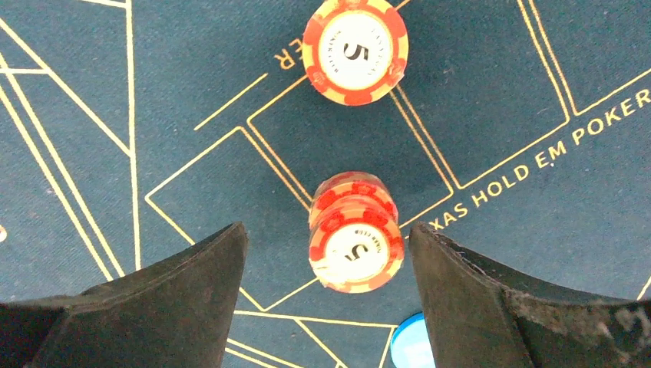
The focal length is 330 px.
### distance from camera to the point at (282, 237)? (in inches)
6.7 in

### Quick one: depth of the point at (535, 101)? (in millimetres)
152 mm

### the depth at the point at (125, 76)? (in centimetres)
13.8 cm

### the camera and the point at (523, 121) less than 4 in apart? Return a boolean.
False

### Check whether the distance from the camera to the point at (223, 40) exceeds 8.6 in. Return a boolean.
False

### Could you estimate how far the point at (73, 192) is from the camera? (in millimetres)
155 mm

